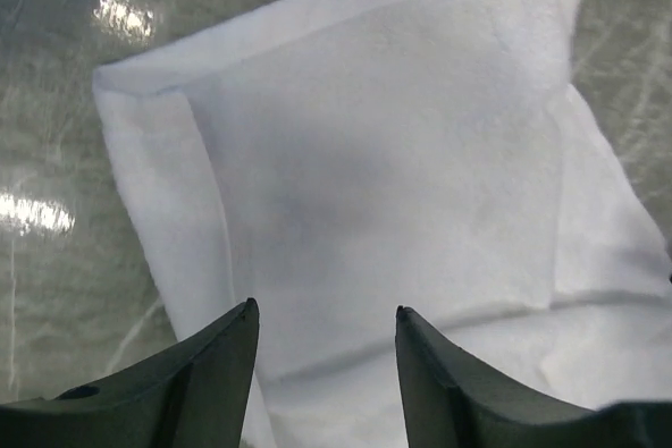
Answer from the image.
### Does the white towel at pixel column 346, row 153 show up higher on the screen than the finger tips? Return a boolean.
true

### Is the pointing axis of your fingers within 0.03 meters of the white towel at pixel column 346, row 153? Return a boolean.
true

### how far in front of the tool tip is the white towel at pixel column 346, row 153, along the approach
3.9 inches

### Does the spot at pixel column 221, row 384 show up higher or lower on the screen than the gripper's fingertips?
lower

